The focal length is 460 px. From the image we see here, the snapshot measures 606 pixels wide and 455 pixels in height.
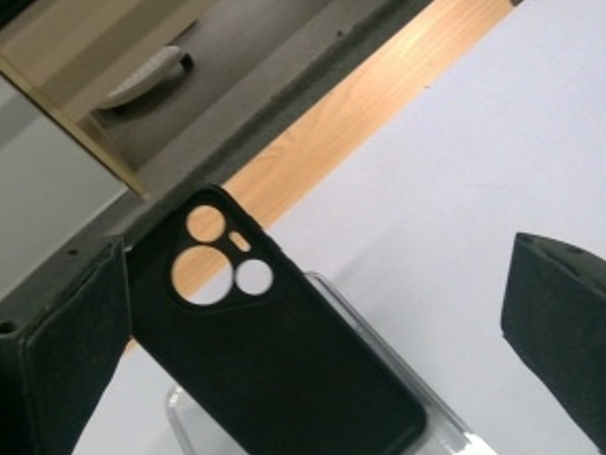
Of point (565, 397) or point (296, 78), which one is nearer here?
point (565, 397)

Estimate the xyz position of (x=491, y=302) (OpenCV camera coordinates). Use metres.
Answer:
(0.105, 0.042, 0.262)

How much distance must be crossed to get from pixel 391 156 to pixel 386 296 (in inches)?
4.41

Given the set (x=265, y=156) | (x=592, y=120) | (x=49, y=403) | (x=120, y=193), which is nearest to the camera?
(x=49, y=403)

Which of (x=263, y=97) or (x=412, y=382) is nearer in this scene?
(x=412, y=382)

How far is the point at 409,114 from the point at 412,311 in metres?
0.161

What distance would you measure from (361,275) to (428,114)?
139 mm

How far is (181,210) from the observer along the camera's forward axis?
211mm

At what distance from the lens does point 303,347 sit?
0.223m

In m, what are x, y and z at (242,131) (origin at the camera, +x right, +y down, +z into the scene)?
(-0.196, -0.308, 1.446)

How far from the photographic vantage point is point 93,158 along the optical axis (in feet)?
4.164

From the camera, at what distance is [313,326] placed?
0.734 feet

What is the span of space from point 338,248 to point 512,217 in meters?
0.110

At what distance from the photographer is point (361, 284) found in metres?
0.298

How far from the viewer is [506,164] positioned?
30.5 centimetres

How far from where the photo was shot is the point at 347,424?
0.744 ft

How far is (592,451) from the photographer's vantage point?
0.696 ft

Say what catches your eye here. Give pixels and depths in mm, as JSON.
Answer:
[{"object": "black phone case", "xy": [273, 347], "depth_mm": 222}]
